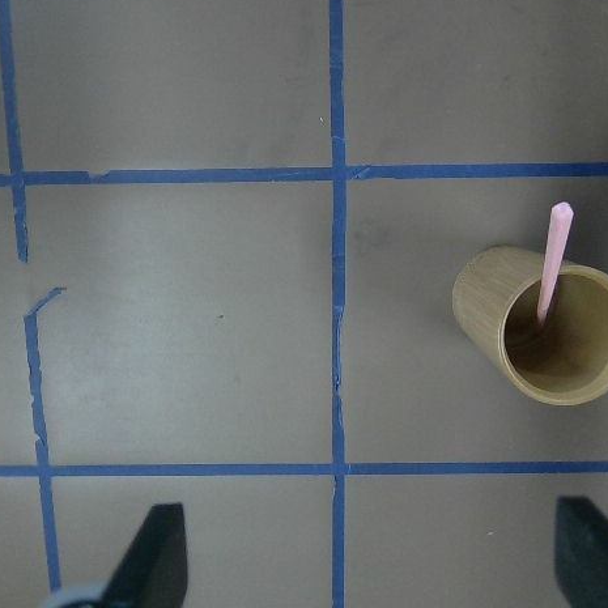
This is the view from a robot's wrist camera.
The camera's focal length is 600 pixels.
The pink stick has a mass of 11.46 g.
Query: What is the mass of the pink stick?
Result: The pink stick has a mass of 11.46 g.
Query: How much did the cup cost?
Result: I can't tell the cup's price from a photo.
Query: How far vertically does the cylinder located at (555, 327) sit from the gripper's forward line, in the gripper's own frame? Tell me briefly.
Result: About 0.008 meters up.
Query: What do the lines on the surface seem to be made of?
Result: Blue adhesive tape
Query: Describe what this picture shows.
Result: A tan cup lies on its side with a thin pink stick in it, on a grey surface marked with a grid of blue lines, and blurry dark gripper fingers show at the bottom edge.
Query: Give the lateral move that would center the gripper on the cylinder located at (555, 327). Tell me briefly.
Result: About 0.157 meters right.
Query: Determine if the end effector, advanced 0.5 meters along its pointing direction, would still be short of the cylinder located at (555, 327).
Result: No.
